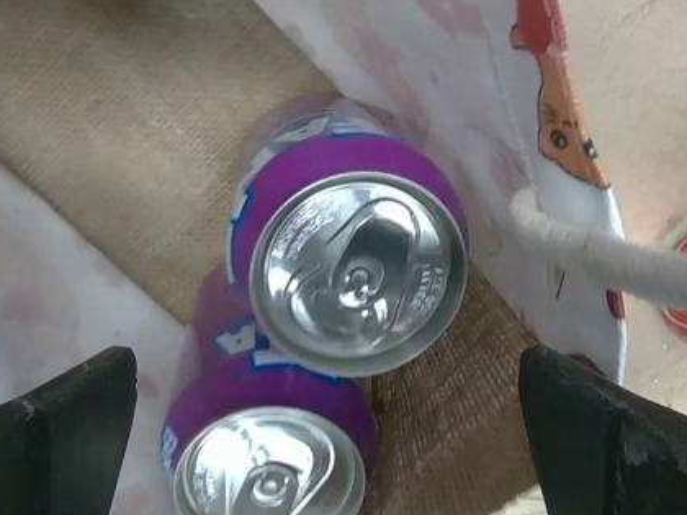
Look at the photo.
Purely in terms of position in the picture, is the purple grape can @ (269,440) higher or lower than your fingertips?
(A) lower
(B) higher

(A)

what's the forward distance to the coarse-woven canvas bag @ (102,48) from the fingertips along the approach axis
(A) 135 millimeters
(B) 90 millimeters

(A)

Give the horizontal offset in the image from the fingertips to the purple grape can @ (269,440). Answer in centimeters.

Left 1.6 centimeters

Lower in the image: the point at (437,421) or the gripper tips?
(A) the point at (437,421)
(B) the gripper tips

(A)

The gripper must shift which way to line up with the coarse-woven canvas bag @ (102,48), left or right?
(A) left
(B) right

(A)

